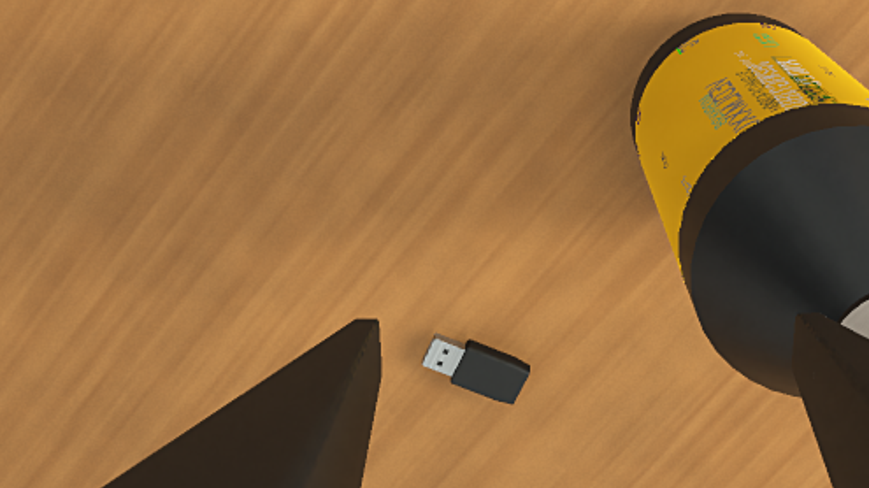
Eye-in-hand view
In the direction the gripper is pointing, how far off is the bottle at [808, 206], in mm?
about 36 mm

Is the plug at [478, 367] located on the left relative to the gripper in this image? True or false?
true

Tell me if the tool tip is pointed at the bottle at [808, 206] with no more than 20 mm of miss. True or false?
false

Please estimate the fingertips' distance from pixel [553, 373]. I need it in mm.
about 200 mm

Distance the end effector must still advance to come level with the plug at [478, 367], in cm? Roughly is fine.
about 16 cm

